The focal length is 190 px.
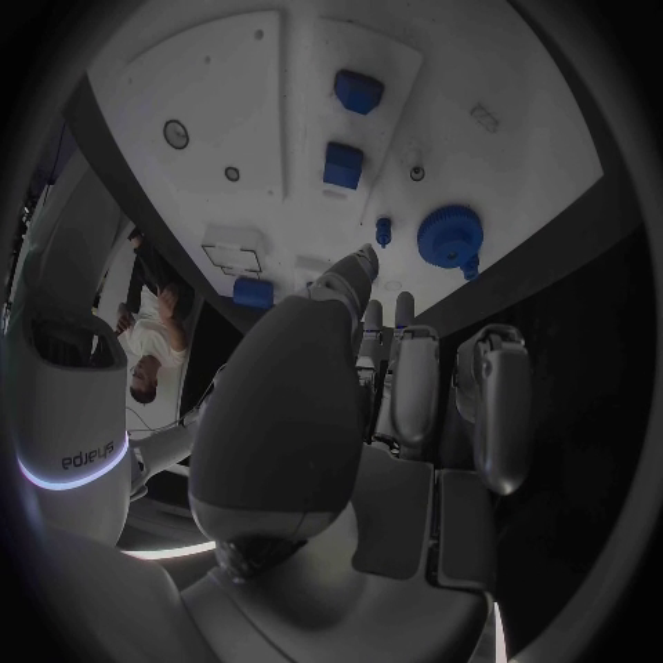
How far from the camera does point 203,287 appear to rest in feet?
1.143

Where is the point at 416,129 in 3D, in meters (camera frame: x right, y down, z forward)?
(0.050, -0.100, 0.084)

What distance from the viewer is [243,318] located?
0.519 metres

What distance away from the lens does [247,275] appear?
261 mm

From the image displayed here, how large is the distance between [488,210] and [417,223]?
0.214ft

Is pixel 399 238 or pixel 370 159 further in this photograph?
pixel 399 238

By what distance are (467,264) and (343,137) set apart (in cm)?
15.2

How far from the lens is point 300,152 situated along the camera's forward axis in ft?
0.360

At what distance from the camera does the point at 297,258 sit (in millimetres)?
220

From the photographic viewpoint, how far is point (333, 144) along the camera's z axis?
96 mm

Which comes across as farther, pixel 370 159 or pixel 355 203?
pixel 355 203

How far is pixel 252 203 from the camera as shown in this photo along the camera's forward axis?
0.492 ft

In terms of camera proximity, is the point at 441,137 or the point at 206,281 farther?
the point at 206,281

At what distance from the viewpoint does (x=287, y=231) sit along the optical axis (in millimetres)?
184

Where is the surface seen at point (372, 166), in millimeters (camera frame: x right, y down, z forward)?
(25, -89, 107)

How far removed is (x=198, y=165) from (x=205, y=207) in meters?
0.057

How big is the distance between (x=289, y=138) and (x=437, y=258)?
14.7 centimetres

